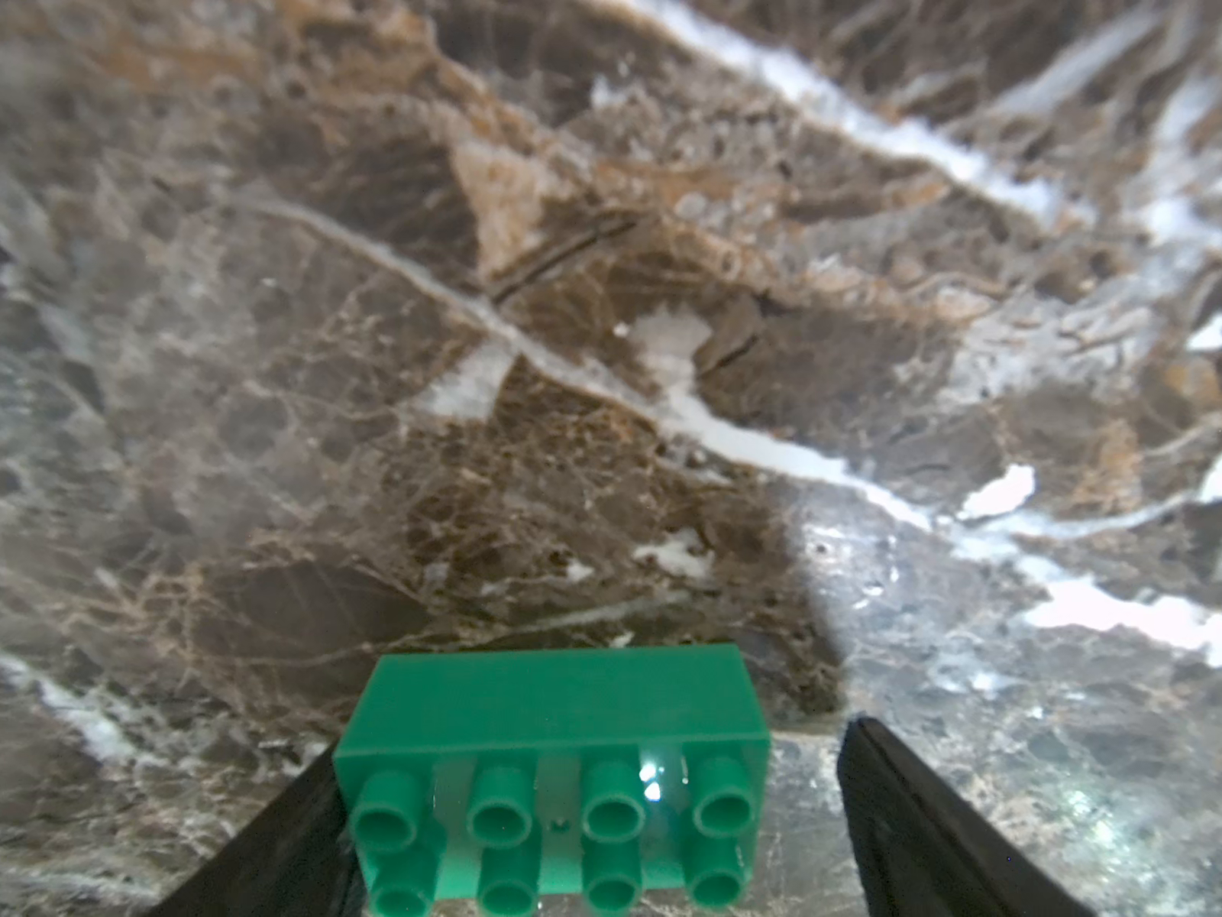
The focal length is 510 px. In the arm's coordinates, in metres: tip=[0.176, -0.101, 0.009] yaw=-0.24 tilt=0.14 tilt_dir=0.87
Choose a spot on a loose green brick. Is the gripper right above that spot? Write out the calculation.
Loose green brick: pixel (560, 718)
Where the gripper would land: (611, 749)
Error right in the image ≈ -0.008 m
Error up in the image ≈ 0.022 m
Image right, in the arm's axes = (cos(yaw), sin(yaw)) = (cos(-0.24), sin(-0.24)) = (0.971, -0.238)
Image up, in the arm's axes = (-sin(yaw), cos(yaw)) = (0.238, 0.971)
Move = error right × image right + error up × image up = -0.008 × (0.971, -0.238) + 0.022 × (0.238, 0.971) = (-0.003, 0.023) m
New position = tip + move = (0.176, -0.101) + (-0.003, 0.023) = (0.173, -0.078) m
Length of the move = √((-0.003)² + 0.023²) = 0.023 m
Lined up (within 0.02 m)? 0.023 ≥ 0.02, so no
